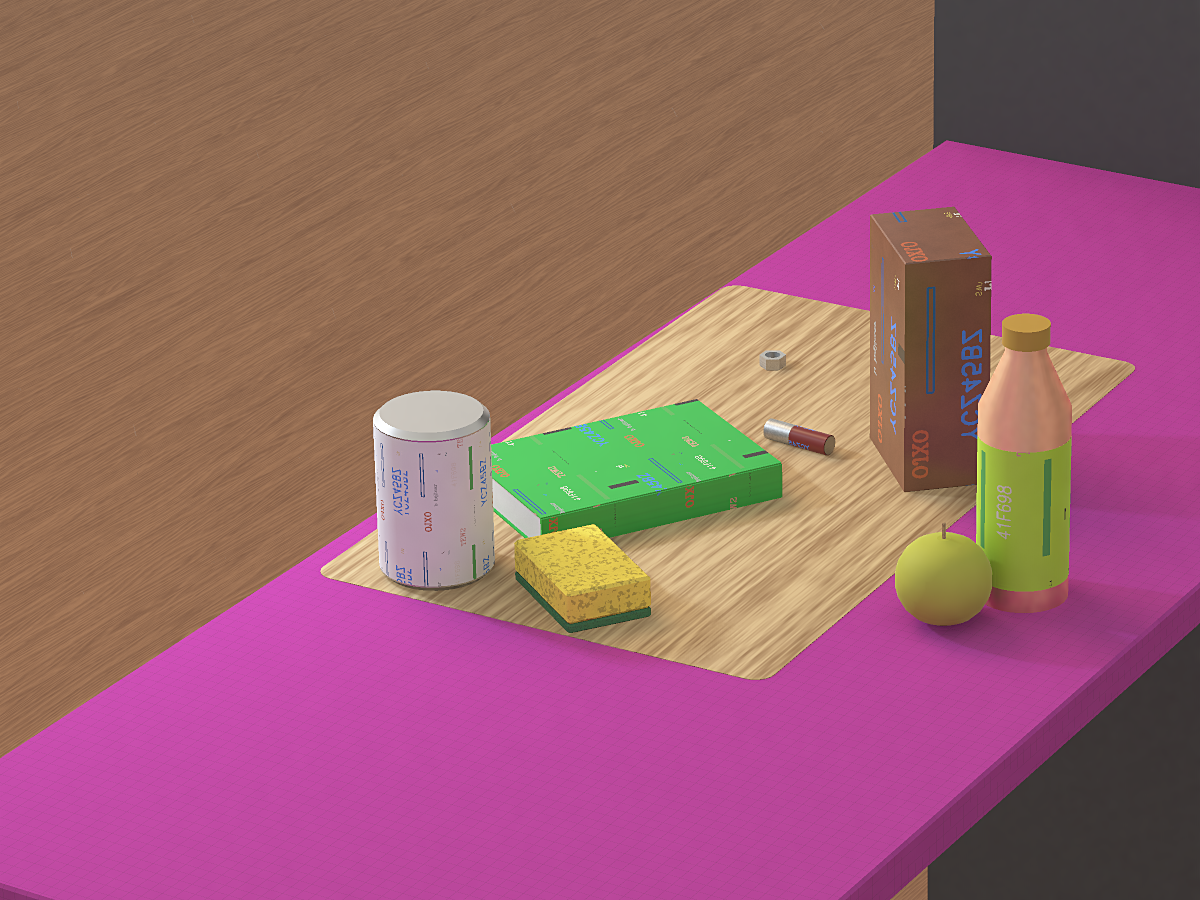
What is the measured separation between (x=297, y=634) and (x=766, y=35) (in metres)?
3.378

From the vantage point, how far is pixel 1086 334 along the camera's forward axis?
3.413 meters

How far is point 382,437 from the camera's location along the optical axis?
3023 mm

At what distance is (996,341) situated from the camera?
11.166 feet

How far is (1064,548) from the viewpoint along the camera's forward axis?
118.27 inches

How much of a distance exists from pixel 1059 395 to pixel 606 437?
369 millimetres

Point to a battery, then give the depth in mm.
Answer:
[799, 437], 3234 mm

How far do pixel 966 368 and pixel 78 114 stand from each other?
308.2 centimetres

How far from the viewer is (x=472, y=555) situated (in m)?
3.048

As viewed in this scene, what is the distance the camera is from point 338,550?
10.211 ft

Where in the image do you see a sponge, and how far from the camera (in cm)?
[582, 578], 300.1 cm

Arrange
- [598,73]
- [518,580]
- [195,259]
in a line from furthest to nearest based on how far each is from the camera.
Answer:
[598,73]
[195,259]
[518,580]

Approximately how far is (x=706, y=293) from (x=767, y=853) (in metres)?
2.782

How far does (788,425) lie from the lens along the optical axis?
324.3cm

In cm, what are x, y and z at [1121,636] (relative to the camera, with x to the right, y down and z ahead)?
(32.3, 11.5, 297.5)

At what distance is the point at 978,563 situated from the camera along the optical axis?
2.970m

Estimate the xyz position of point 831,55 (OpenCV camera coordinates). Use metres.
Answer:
(0.299, -0.510, 6.213)

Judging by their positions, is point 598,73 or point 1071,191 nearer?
point 1071,191

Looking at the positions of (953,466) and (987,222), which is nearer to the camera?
(953,466)
